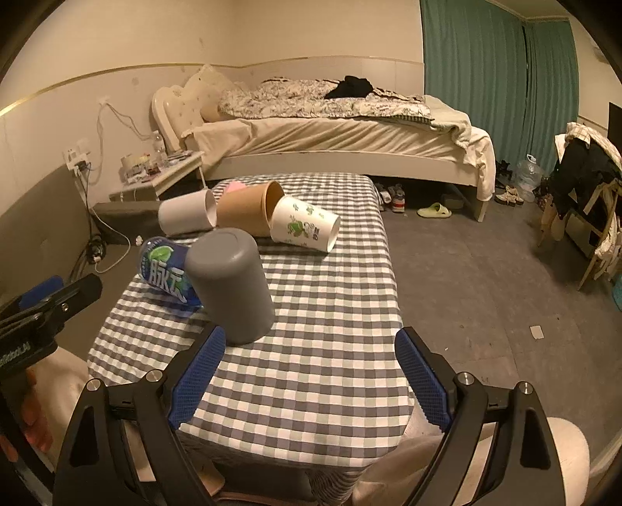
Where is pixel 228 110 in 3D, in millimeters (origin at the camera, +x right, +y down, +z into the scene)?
(-571, -1045, 1356)

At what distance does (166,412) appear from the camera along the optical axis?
2.16 inches

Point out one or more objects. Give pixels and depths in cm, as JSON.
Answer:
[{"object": "grey cup", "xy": [229, 286], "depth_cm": 18.6}]

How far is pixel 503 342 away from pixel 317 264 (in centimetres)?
88.1

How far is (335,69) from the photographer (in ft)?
6.558

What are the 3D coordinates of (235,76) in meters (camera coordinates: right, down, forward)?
(-0.851, -2.080, 2.021)

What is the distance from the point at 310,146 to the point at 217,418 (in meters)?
1.320

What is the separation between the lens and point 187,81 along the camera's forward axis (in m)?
1.277

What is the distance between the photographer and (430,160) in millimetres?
1146

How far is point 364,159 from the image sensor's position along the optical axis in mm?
1212

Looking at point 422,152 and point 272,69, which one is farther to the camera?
point 272,69

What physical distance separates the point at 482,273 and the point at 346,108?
1.131 meters

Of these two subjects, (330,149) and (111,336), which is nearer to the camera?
(111,336)

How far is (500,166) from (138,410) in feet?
11.480

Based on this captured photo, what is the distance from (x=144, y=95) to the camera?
3.158 feet

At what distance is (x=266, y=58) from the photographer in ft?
6.445

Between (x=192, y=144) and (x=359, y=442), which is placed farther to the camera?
(x=192, y=144)

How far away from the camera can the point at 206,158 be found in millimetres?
1287
